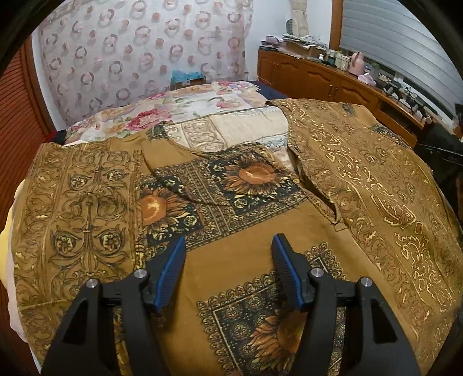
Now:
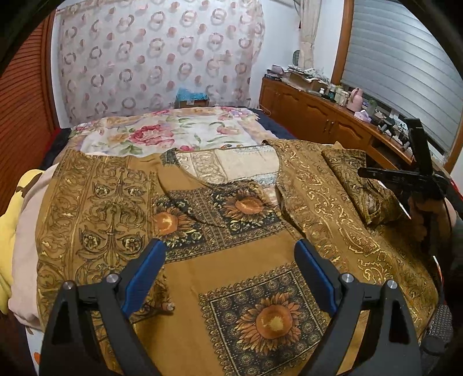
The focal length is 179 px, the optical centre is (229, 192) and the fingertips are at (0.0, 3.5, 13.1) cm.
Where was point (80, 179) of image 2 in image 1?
[54, 173]
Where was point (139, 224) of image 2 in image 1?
[120, 215]
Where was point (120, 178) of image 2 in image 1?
[98, 164]
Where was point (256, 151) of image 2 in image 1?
[259, 112]
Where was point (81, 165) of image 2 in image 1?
[55, 157]
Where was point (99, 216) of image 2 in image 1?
[73, 211]
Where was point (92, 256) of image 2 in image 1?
[67, 262]
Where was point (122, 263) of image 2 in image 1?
[101, 266]
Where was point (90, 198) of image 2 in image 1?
[65, 193]
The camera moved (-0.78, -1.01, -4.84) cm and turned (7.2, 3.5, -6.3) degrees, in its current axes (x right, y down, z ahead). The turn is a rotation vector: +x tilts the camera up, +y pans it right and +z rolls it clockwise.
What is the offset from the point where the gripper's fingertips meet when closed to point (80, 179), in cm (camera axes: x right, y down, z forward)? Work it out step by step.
Same point in image 1: (54, 173)
Lens distortion: too large to triangulate
Depth ≈ 15.4 cm
Right of the camera ≈ -17.4 cm
Down from the camera ≈ -1.5 cm
Offset = (right, down, depth) - fingertips = (-17.4, -1.5, 15.4) - (0.0, 3.5, 13.1) = (-17.4, -5.0, 2.3) cm
Would the fingertips close on that exact spot? no
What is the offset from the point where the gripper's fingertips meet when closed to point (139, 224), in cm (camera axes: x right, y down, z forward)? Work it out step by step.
Same point in image 1: (120, 215)
Lens distortion: too large to triangulate
Depth ≈ 16.6 cm
Right of the camera ≈ -9.3 cm
Down from the camera ≈ 3.4 cm
Offset = (right, down, depth) - fingertips = (-9.3, 3.4, 16.6) - (0.0, 3.5, 13.1) = (-9.3, -0.1, 3.5) cm
Would the fingertips close on that exact spot? no
